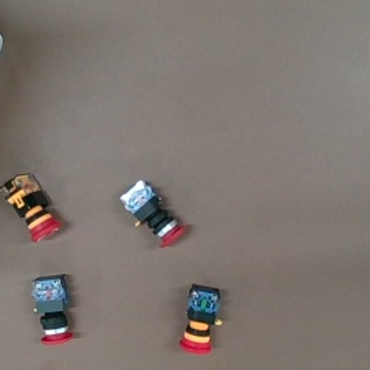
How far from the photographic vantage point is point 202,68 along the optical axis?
2.031 ft

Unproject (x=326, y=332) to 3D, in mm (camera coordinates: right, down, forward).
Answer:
(170, 177, 634)

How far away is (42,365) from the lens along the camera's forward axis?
0.636 meters

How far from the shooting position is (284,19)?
24.28 inches

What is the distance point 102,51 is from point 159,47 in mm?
67

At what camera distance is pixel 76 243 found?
629 mm

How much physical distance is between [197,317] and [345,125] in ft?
0.915

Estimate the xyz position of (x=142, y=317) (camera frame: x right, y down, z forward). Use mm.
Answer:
(-51, 160, 633)

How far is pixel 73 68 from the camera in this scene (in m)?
0.618

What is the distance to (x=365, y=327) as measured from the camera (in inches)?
24.95

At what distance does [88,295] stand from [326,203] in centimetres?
30.3

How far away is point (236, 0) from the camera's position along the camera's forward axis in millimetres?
616

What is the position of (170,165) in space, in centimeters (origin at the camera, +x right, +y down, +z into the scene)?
(-1.7, -2.3, 62.4)

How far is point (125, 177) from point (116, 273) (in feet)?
0.378

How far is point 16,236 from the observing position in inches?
24.72

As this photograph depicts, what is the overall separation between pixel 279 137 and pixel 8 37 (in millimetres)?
334

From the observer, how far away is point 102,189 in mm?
625

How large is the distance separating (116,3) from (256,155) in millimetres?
237
